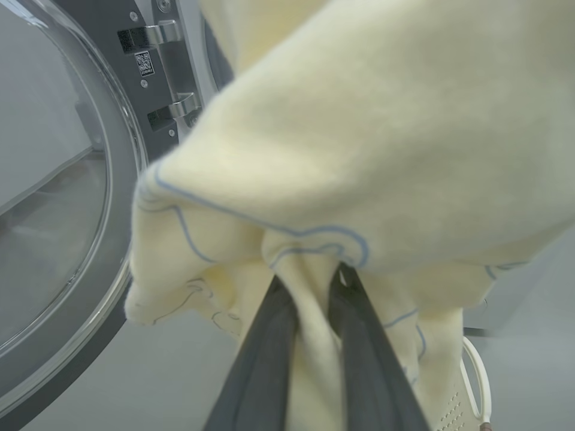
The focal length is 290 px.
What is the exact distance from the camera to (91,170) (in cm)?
27.8

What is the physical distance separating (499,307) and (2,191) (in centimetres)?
65.7

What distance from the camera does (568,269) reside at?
604 mm

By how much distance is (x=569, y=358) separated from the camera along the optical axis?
1.541 ft

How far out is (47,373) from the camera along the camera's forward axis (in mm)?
166

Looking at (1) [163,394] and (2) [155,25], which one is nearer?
(2) [155,25]

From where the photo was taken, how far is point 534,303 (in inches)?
21.66

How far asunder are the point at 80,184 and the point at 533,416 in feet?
2.222

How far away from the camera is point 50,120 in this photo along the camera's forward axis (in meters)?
0.238

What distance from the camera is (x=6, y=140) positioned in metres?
0.219

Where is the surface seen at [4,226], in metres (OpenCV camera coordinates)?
(-0.215, 0.008, 0.237)

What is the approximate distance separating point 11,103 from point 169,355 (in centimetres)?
48.5

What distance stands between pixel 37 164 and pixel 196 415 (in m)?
0.439

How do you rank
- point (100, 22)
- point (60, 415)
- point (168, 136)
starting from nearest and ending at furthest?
point (100, 22)
point (168, 136)
point (60, 415)

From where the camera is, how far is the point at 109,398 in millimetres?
522

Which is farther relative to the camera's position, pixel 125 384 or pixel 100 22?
pixel 125 384

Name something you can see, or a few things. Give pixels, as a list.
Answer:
- garment (388, 150)

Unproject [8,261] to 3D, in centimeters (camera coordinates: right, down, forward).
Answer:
(-21.7, 3.6, 24.4)
